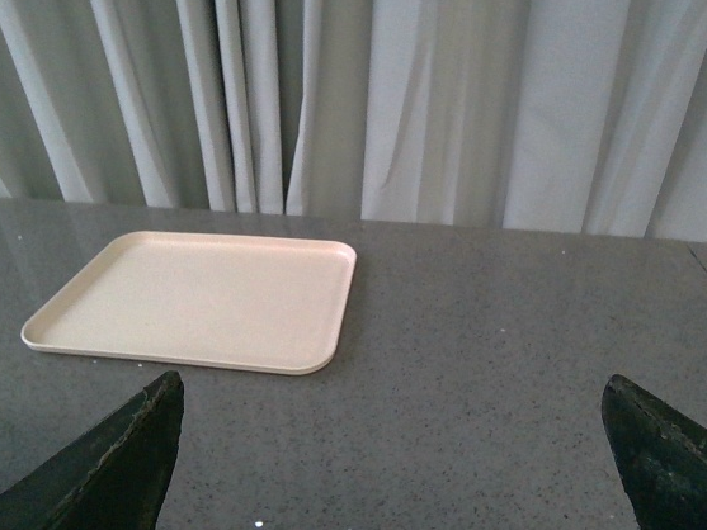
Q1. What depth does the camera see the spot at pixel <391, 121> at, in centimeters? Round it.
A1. around 60 cm

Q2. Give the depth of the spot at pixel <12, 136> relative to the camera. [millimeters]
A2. around 766 mm

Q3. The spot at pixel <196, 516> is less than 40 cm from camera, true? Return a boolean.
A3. true

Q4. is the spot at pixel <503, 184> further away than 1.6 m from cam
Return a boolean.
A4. false

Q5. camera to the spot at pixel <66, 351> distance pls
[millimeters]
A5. around 469 mm

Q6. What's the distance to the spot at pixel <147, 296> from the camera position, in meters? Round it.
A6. around 0.55 m

